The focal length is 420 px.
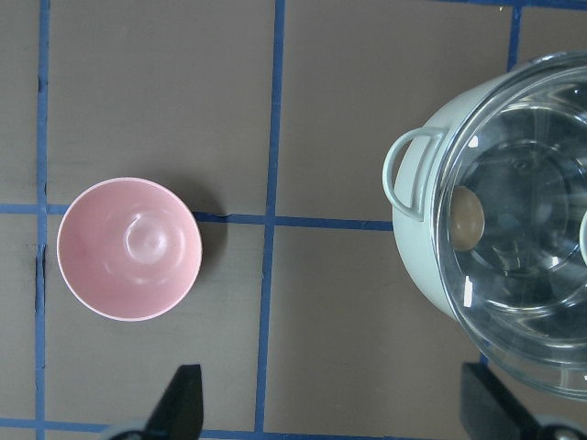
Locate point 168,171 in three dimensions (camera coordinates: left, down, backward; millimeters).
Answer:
(135, -50, -445)

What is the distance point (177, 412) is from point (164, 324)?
360 millimetres

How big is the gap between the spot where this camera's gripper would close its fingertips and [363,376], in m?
0.325

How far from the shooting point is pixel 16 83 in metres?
0.437

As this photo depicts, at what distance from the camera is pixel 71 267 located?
40.4 cm

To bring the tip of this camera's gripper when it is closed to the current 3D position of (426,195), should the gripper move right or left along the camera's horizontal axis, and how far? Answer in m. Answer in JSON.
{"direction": "right", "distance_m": 0.087}

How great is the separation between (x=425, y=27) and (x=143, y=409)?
504 millimetres

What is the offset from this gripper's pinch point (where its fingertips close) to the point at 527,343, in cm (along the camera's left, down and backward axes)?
(-17.6, 4.3, -18.4)

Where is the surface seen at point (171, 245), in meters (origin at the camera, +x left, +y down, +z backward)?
(0.130, 0.027, -0.440)

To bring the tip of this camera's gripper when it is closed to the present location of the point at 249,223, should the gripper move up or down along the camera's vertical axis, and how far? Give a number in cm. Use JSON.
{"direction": "up", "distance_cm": 5.4}

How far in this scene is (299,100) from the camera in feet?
1.444

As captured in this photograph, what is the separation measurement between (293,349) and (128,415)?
0.634ft

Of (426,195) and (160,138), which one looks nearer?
(426,195)

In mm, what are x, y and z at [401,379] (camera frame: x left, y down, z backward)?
(-113, 174, -460)

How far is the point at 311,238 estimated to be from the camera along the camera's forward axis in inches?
17.71

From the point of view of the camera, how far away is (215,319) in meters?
0.455

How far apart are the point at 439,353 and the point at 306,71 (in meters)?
0.331

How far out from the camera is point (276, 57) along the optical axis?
43.6 cm

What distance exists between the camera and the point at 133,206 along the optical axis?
42.7 centimetres

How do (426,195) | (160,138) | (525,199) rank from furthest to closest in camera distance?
(160,138)
(525,199)
(426,195)

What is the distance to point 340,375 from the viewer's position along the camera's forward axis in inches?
18.09

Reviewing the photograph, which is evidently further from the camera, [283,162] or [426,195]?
[283,162]

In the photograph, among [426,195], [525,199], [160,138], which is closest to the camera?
[426,195]

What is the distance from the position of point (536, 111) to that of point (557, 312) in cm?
18.1

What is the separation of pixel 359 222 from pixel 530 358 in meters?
0.196

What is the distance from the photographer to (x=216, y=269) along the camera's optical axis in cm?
45.1
